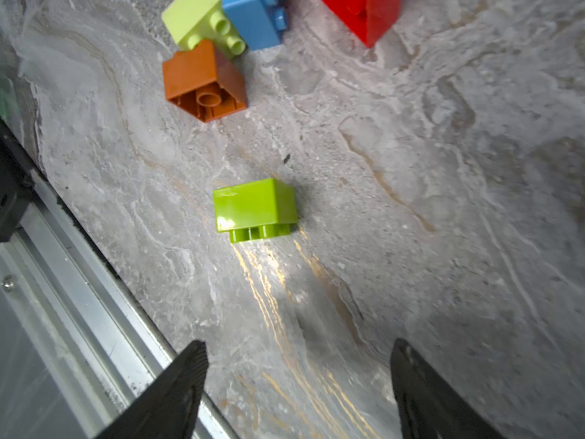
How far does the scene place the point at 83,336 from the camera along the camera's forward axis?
0.181 meters

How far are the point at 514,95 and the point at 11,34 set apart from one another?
1.245 feet

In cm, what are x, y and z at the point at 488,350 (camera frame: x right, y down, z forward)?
(8.7, 5.4, 10.7)

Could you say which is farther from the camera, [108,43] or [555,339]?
[108,43]

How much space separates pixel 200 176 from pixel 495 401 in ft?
0.604

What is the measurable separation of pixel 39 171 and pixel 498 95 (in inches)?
12.40

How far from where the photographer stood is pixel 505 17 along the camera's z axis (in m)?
0.107

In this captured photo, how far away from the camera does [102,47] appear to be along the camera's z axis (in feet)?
0.609

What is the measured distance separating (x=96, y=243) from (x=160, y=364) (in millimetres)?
94

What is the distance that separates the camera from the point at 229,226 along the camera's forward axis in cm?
11.5

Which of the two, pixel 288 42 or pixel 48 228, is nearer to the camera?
pixel 288 42

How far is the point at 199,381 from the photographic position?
3.63 inches

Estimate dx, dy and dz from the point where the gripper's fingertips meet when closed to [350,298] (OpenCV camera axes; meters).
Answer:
(0.026, -0.011, 0.030)

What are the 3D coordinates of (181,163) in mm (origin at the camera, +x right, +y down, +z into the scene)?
(-71, -34, 161)

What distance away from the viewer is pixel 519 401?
0.103m

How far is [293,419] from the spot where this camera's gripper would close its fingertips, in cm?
6.4

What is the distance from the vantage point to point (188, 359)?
0.276 feet

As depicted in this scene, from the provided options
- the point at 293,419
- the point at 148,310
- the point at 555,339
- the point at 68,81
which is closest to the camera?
the point at 555,339

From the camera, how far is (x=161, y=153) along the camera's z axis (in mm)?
166

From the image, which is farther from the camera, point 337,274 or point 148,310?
point 148,310

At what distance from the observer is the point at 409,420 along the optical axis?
0.269ft

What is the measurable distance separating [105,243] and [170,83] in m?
0.120

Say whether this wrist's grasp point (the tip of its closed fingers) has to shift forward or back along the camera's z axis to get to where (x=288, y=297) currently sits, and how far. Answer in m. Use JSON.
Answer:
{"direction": "forward", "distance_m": 0.040}

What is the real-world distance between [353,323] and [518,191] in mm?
94

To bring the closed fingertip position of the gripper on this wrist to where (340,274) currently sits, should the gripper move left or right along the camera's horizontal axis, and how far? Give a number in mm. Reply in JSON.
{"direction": "right", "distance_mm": 22}

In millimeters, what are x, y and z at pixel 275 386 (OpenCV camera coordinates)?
(-9, 86, 138)

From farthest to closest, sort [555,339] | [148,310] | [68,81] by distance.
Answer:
[68,81] > [148,310] > [555,339]
